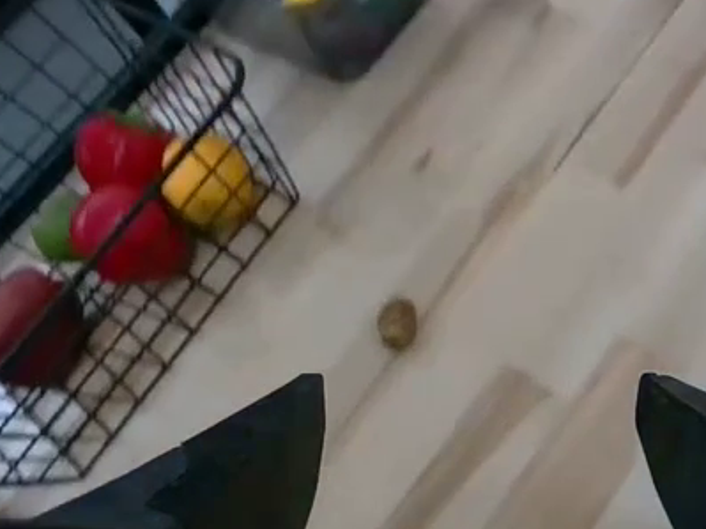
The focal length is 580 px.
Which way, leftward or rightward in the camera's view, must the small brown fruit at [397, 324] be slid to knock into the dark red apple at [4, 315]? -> Leftward
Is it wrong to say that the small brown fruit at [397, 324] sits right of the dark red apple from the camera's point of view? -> No
